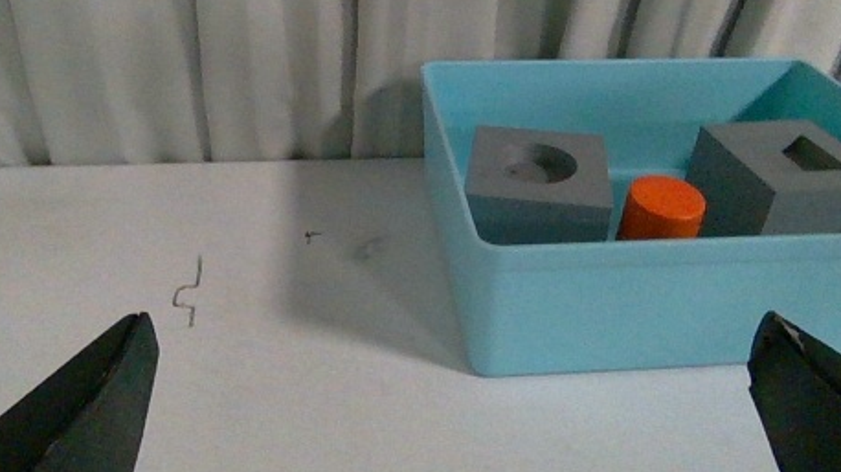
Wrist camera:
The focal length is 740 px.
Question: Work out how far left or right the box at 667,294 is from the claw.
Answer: 14.8 centimeters right

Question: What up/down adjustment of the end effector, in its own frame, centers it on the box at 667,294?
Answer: 18.4 centimeters down

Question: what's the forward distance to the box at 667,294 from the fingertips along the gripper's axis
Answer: 22.5 centimeters

